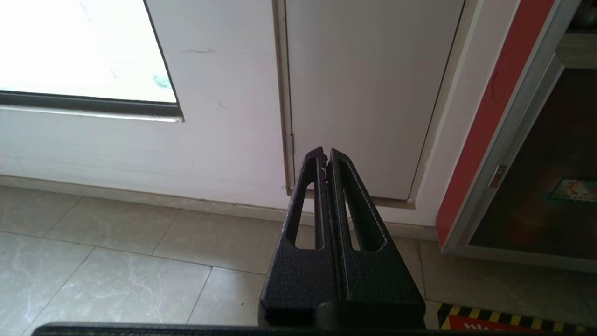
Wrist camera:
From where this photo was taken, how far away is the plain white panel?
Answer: ~103.0 centimetres
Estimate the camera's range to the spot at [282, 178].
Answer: ~133.2 centimetres
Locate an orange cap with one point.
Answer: I can't answer that: there isn't an orange cap in the photo.
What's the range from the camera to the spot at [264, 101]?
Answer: ~109.3 centimetres
